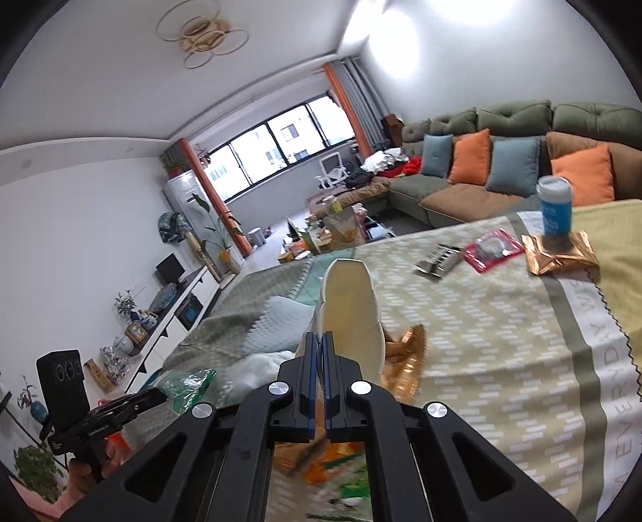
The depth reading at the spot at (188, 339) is 1.4 feet.
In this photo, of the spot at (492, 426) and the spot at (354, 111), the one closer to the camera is the spot at (492, 426).
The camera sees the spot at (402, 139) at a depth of 8.1 feet.
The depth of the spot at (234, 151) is 13.7 feet.
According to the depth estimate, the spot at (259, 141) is 13.7 feet from the camera.
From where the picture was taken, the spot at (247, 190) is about 14.5 feet away.
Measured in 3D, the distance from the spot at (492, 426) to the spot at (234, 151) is 16.8 feet.
